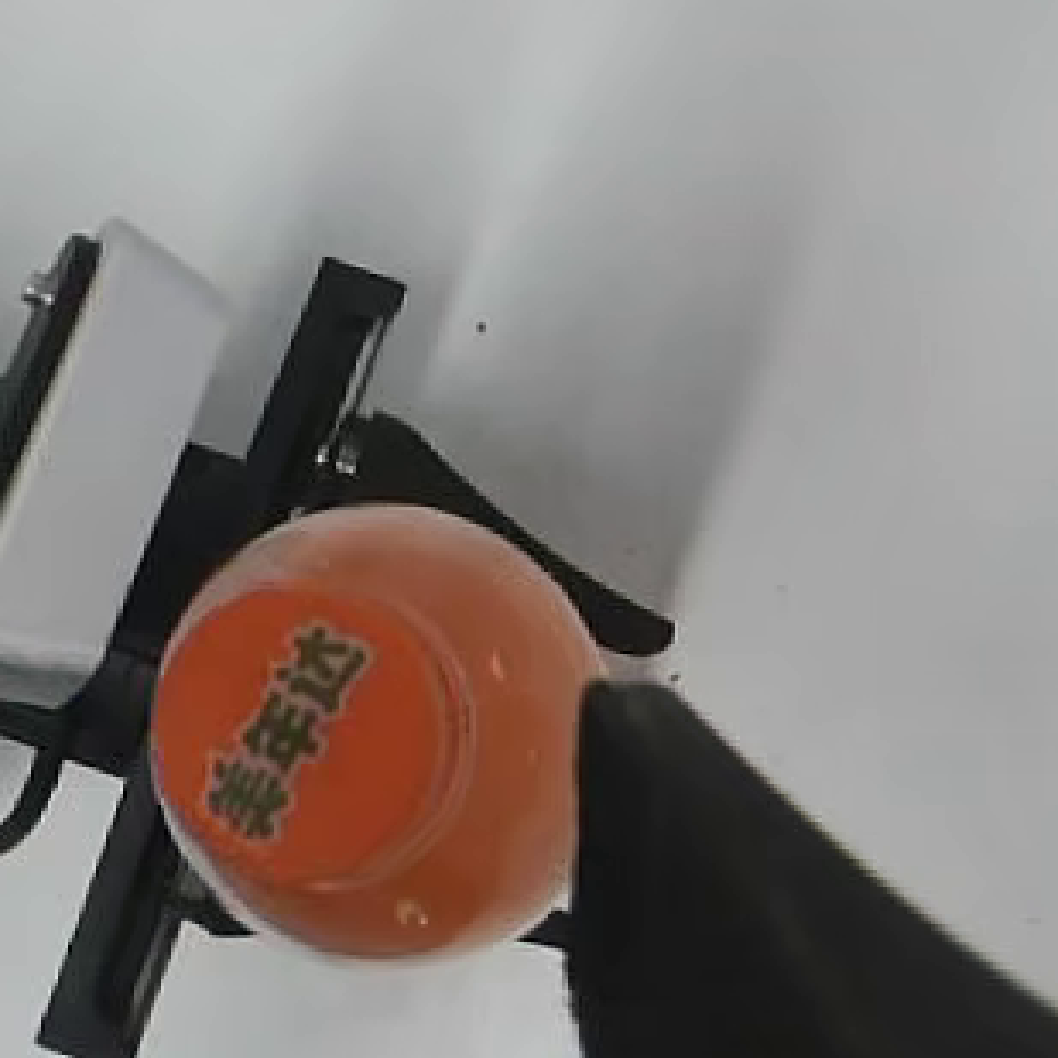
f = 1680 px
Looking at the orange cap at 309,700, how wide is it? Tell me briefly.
About 3.0 centimetres.
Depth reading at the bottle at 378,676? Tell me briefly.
Looks like 16.5 centimetres.
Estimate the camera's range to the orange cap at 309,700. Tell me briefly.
About 16.5 centimetres from the camera.
